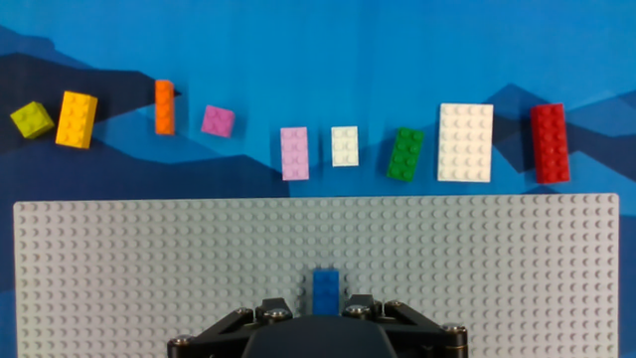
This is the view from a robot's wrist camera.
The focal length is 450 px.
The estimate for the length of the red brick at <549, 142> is 4.8 centimetres.
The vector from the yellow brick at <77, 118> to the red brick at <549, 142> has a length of 29.2 centimetres.
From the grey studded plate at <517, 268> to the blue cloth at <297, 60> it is 19.4 centimetres.
